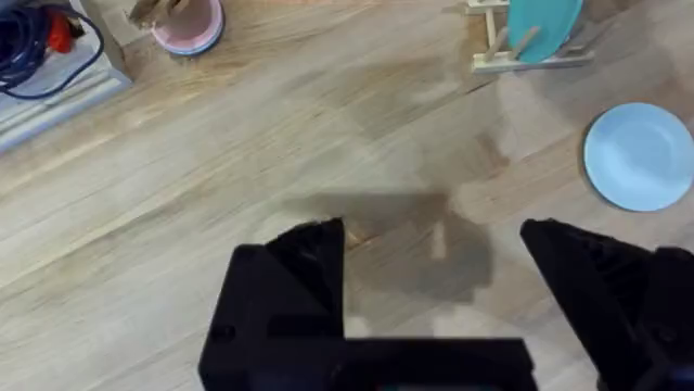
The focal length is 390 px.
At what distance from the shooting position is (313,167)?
0.425m

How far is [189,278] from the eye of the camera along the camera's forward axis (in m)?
0.416

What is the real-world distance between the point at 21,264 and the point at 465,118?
501mm

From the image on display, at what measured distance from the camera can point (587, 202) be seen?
1.366 feet

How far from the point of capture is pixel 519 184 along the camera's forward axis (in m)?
0.420

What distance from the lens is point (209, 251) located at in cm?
41.8

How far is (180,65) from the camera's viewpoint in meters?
0.440

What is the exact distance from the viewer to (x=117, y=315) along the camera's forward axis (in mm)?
413

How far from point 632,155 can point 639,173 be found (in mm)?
19

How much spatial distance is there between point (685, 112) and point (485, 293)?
0.293m

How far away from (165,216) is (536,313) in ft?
1.317

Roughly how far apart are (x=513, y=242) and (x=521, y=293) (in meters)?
0.053

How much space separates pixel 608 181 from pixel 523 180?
0.086 metres

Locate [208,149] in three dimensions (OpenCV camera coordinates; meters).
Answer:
(-0.147, -0.054, 0.430)

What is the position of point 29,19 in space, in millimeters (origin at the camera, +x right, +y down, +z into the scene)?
(-314, -180, 394)

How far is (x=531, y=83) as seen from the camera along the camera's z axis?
43.1 centimetres

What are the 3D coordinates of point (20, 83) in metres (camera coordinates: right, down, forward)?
(-0.325, -0.117, 0.396)

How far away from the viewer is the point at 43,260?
42.0 cm
